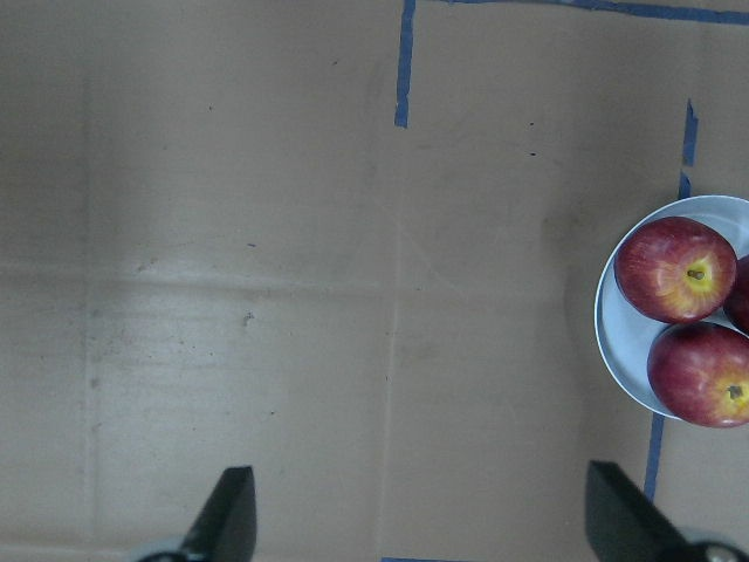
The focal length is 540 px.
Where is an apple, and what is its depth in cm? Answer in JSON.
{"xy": [674, 266], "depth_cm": 38.2}
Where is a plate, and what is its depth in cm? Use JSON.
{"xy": [625, 333], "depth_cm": 45.2}
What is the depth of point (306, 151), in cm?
43.7
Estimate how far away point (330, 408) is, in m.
0.457
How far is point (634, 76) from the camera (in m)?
0.436
